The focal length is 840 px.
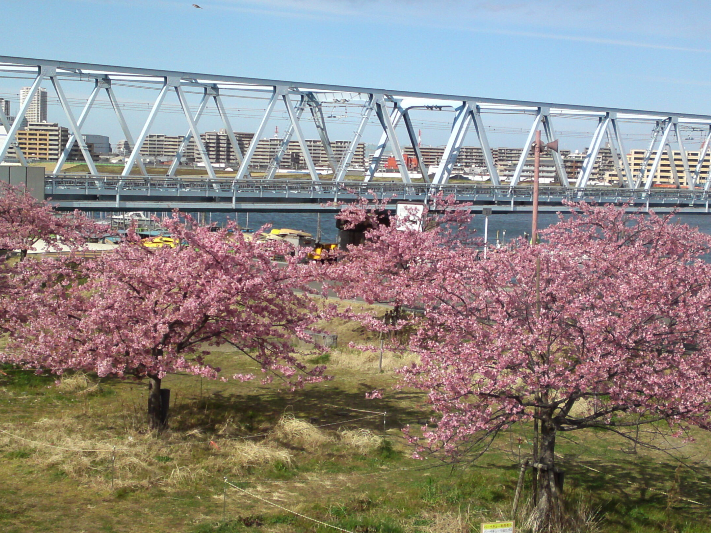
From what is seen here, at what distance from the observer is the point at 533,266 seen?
13.9 meters

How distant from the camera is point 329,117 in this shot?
4413 centimetres

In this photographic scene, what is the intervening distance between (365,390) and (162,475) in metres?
8.22

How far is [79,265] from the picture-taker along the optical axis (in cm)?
2030

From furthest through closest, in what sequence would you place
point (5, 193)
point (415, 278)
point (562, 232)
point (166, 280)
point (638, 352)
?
point (5, 193) → point (562, 232) → point (415, 278) → point (166, 280) → point (638, 352)

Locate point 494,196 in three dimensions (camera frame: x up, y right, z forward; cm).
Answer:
(403, 798, 4810)

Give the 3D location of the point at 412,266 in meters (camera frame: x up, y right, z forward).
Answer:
(-0.01, 1.29, 19.03)

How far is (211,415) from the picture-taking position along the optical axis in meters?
19.1

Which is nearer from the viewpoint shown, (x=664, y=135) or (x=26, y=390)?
(x=26, y=390)

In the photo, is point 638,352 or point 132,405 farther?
point 132,405

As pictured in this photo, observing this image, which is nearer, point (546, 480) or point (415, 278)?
point (546, 480)

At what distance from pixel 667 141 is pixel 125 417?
155ft

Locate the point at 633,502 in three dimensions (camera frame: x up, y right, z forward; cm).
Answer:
(-414, 487, 1474)

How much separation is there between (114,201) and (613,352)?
29583 millimetres

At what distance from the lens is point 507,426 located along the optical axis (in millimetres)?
17481

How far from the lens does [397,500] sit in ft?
46.5

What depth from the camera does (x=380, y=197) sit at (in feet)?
149

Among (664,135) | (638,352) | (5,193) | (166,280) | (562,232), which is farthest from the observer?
(664,135)

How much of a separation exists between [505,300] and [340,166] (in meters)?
31.9

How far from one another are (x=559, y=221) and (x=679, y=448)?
11070 millimetres

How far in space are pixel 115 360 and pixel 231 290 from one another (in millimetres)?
2660

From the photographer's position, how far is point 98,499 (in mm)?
13668

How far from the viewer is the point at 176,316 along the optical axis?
16327mm
